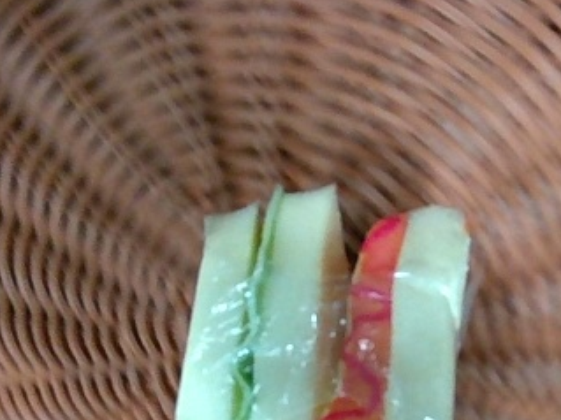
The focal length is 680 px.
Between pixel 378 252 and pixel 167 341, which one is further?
pixel 167 341

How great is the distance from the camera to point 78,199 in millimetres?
180

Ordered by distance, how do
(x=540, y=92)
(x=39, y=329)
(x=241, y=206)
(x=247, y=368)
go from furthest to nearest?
(x=39, y=329) → (x=241, y=206) → (x=540, y=92) → (x=247, y=368)

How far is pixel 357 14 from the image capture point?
5.93 inches

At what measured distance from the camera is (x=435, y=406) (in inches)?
4.62

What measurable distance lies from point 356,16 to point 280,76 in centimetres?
2.1

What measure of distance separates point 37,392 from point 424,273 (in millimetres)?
129

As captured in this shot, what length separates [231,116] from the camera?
164 mm

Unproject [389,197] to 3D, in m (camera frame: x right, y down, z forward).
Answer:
(0.026, -0.003, 0.160)

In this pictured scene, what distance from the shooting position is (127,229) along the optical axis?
17.9cm

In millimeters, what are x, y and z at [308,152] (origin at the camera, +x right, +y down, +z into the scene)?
(7, -13, 162)

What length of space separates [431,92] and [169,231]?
7.3 cm

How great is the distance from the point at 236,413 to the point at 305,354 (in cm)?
1.6

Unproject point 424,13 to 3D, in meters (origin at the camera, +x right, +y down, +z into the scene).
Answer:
(0.031, -0.042, 0.148)

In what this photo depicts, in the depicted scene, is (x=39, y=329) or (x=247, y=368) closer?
(x=247, y=368)

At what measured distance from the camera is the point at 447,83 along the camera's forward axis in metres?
0.150

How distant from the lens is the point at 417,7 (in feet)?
0.484

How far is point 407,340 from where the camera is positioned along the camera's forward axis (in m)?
0.123

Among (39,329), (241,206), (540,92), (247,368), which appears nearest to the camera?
(247,368)

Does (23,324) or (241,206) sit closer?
(241,206)

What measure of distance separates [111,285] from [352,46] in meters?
0.088

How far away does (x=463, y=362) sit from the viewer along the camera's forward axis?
16.8 cm

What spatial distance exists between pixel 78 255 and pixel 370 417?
99 millimetres
